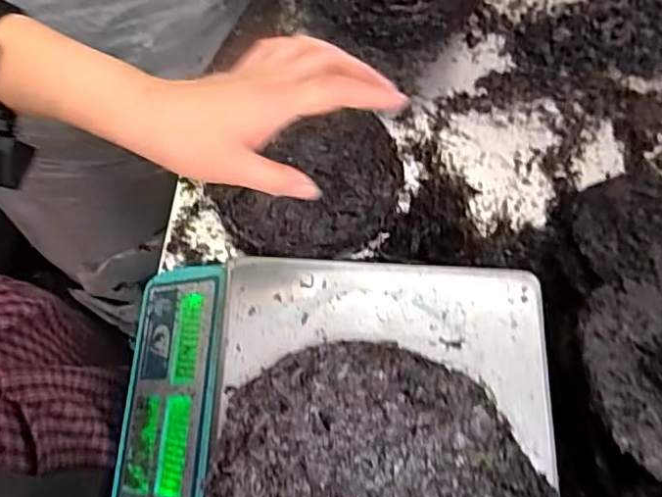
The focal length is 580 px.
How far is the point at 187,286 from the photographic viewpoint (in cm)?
47.7

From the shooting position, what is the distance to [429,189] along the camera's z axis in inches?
25.82

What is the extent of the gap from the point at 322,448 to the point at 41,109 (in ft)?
0.872

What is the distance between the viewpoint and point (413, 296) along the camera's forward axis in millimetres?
438

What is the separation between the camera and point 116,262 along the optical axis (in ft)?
3.290

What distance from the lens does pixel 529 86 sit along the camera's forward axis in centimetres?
70.6

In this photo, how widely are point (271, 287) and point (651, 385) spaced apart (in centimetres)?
30.0

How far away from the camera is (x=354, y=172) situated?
62.1 centimetres

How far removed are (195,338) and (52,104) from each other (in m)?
0.220

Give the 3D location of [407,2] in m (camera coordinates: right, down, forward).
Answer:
(0.078, -0.262, 0.629)

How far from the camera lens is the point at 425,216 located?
640mm

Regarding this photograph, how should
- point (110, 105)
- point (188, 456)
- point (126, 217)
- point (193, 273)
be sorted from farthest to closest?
1. point (126, 217)
2. point (193, 273)
3. point (188, 456)
4. point (110, 105)

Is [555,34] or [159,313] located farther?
[555,34]

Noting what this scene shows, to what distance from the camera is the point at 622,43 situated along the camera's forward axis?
2.381 ft

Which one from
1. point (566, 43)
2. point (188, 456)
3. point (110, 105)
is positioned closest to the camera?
point (110, 105)

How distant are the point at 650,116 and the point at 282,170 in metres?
0.545

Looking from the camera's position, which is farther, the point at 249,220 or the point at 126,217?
the point at 126,217

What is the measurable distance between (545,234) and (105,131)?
0.494 m

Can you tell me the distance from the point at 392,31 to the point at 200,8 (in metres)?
0.220

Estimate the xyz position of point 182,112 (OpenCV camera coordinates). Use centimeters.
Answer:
(-8.4, -7.6, 31.7)

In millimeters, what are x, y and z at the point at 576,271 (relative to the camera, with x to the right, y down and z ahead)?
(231, 21, 590)

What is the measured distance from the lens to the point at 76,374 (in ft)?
1.435

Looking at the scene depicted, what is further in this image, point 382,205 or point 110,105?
point 382,205
